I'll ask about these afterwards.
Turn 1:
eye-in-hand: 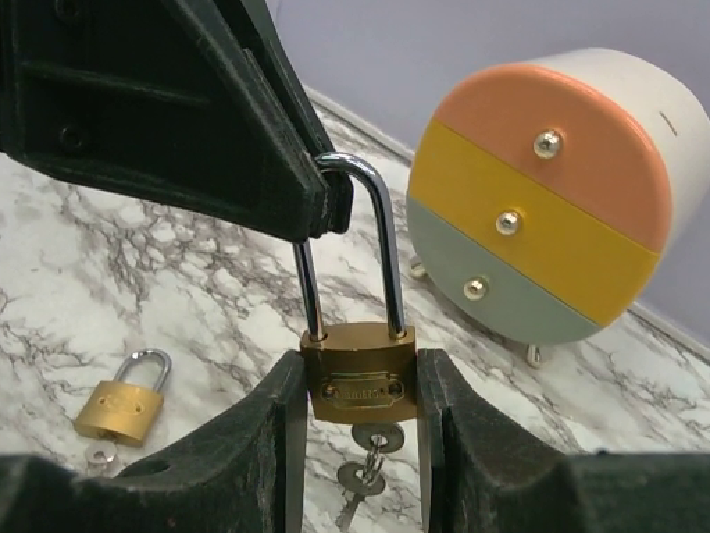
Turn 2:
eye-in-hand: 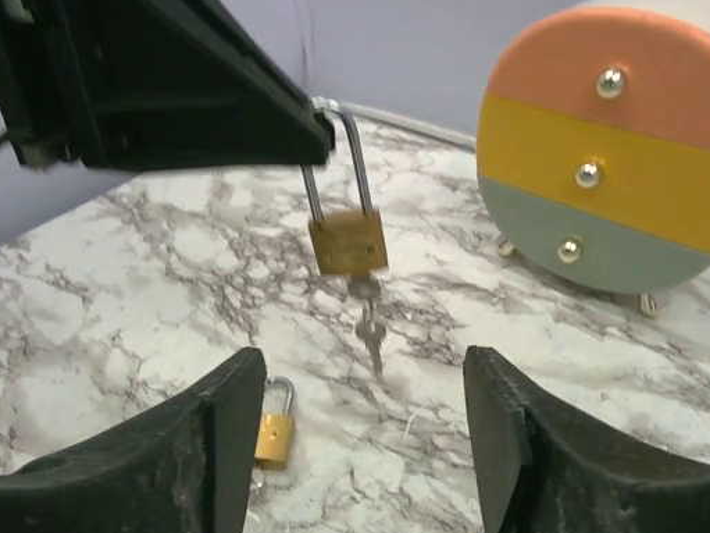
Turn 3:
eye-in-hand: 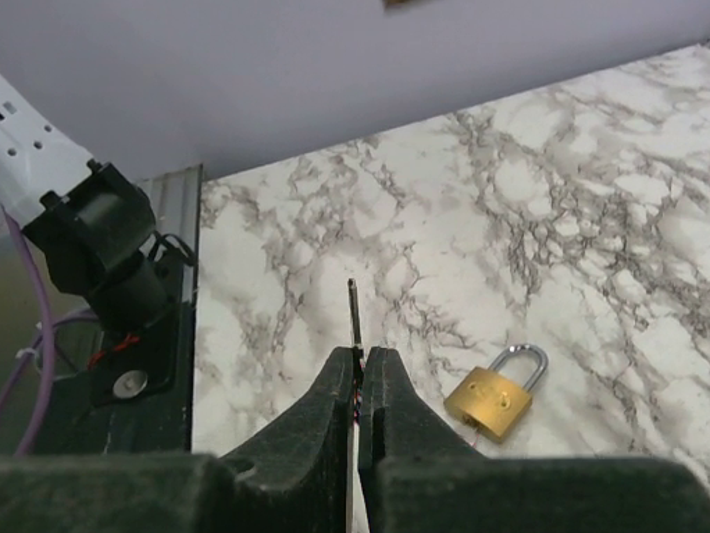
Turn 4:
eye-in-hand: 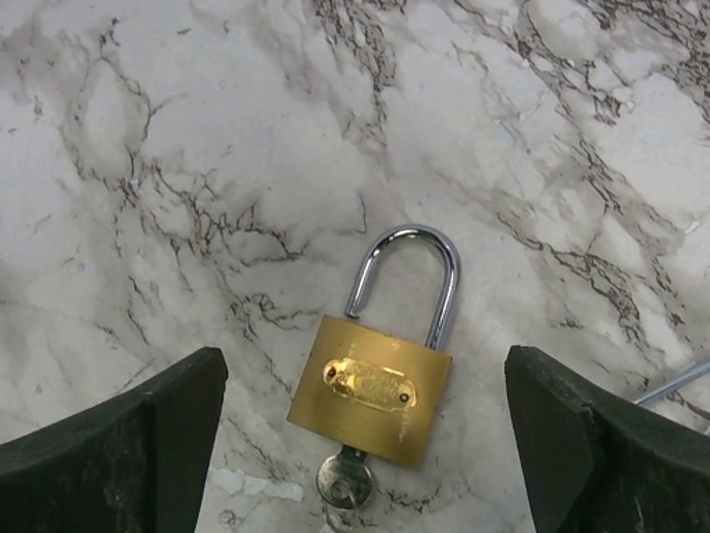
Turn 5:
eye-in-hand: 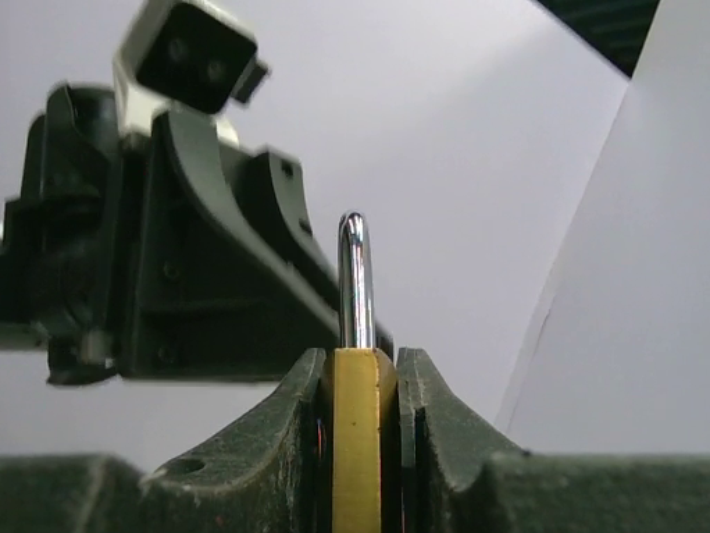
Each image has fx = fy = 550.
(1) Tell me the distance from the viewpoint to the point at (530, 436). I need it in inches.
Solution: The point at (530, 436) sits 35.4 inches from the camera.
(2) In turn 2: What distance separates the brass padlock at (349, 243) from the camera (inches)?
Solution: The brass padlock at (349, 243) appears at a camera distance of 8.9 inches.
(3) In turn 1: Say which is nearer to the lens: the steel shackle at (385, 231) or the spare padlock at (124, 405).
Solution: Depth-wise, of the steel shackle at (385, 231) and the spare padlock at (124, 405), the nearer is the steel shackle.
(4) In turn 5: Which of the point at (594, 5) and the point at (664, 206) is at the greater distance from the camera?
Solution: Measured from the camera, the farther of the point at (594, 5) and the point at (664, 206) is the point at (594, 5).
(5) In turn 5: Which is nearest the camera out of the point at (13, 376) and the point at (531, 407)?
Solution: Of the point at (13, 376) and the point at (531, 407), nearest the camera position is the point at (13, 376).
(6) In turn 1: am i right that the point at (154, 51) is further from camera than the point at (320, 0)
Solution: No
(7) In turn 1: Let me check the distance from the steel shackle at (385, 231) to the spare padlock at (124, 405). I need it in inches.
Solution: A straight line from the steel shackle at (385, 231) to the spare padlock at (124, 405) would be 13.1 inches long.
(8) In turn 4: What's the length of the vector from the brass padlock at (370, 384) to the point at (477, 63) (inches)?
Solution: The segment joining the brass padlock at (370, 384) and the point at (477, 63) has a length of 5.3 inches.
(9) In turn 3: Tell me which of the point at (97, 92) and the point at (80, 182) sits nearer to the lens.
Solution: In the comparison between the point at (97, 92) and the point at (80, 182), the closer to the camera is the point at (80, 182).
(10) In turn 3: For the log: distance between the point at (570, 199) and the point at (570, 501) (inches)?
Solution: The segment joining the point at (570, 199) and the point at (570, 501) has a length of 21.5 inches.
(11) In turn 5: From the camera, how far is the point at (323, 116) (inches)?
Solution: The distance between the lens and the point at (323, 116) is 29.4 inches.
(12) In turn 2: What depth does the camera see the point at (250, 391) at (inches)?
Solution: The camera is separated from the point at (250, 391) by 5.1 inches.
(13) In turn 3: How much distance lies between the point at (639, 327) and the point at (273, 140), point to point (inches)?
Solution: The distance separating the point at (639, 327) and the point at (273, 140) is roughly 20.8 inches.
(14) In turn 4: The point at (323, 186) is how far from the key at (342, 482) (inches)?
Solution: The Euclidean distance from the key at (342, 482) to the point at (323, 186) measures 4.4 inches.
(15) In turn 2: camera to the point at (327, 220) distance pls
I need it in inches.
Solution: The point at (327, 220) is at a depth of 8.8 inches.
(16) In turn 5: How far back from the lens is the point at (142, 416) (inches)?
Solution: In camera coordinates, the point at (142, 416) has a depth of 28.3 inches.
